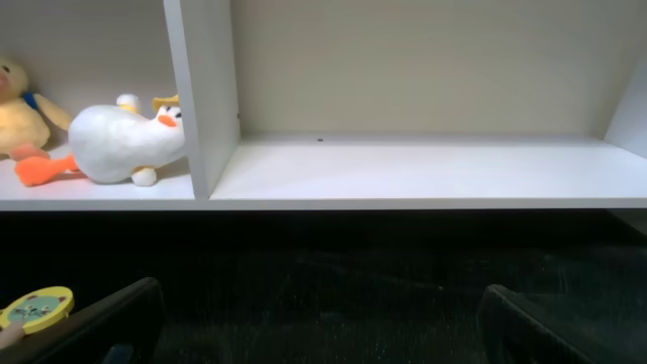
> Is the rattle drum @ x=35, y=305 less than 500 millimeters from the gripper's fingertips?
[A] Yes
[B] No
[A]
